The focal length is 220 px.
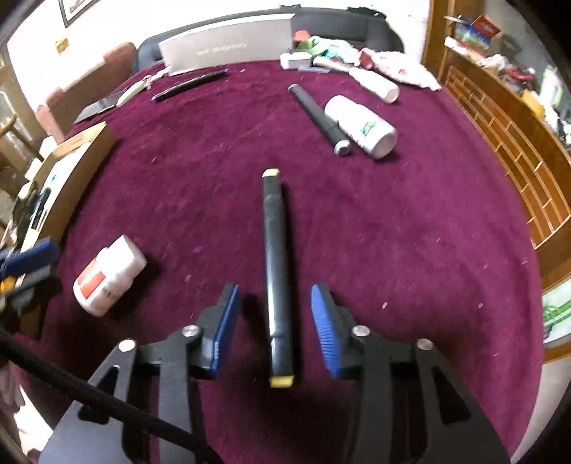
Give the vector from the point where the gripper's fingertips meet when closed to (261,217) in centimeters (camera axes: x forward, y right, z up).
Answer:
(2.9, -1.0, 4.9)

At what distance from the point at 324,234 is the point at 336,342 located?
8.6 centimetres

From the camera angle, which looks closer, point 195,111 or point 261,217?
point 261,217

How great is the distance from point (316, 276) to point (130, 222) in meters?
0.164

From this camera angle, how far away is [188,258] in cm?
14.7

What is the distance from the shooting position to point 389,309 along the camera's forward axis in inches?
4.64

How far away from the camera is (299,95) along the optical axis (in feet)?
0.748

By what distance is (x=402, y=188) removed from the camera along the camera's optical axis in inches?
6.42

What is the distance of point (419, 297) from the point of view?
0.388ft

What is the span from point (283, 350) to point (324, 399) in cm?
4.1

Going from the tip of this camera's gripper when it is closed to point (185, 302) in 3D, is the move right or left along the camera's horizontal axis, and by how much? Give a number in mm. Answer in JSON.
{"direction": "left", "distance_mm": 59}

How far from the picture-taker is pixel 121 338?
0.118 m

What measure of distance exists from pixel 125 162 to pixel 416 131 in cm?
36.0

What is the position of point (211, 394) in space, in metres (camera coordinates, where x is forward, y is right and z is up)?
(0.101, -0.037, -0.095)

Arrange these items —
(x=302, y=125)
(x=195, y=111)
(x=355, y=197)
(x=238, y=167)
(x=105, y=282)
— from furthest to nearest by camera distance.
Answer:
(x=195, y=111), (x=302, y=125), (x=238, y=167), (x=355, y=197), (x=105, y=282)

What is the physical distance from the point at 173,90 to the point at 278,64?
0.201 meters

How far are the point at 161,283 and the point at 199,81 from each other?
0.349 m

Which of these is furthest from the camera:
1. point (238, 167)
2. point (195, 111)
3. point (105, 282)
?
point (195, 111)

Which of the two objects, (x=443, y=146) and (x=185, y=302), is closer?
(x=185, y=302)

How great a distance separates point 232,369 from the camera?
0.109m

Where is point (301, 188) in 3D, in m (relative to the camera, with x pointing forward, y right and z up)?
(0.169, 0.021, 0.036)

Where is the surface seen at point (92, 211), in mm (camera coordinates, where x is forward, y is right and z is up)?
(183, -202, 25)

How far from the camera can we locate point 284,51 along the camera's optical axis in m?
0.320

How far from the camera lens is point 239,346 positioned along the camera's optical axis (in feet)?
0.380

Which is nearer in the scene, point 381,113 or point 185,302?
point 185,302

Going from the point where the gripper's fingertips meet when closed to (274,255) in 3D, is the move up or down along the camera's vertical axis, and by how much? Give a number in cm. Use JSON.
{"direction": "up", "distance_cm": 2.4}

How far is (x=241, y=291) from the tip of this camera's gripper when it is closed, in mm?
22
